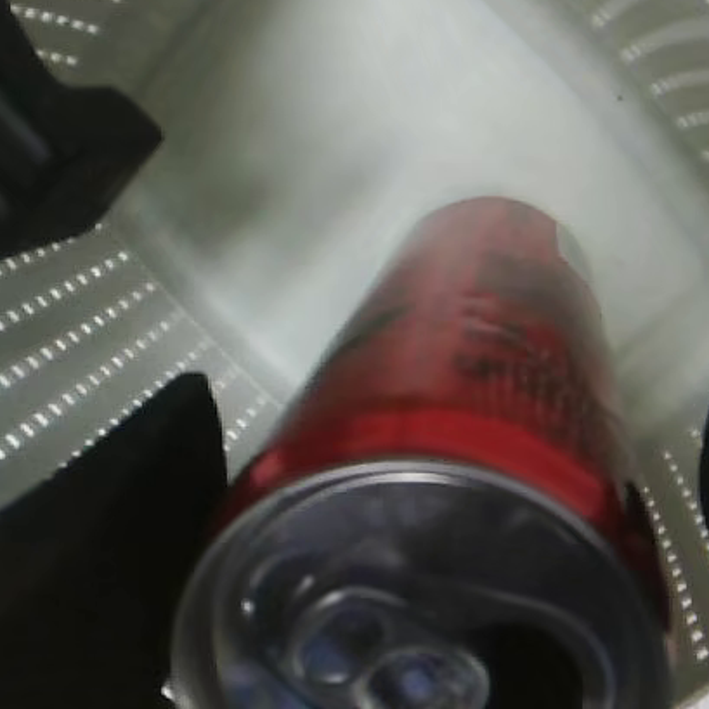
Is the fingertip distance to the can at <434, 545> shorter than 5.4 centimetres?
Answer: yep
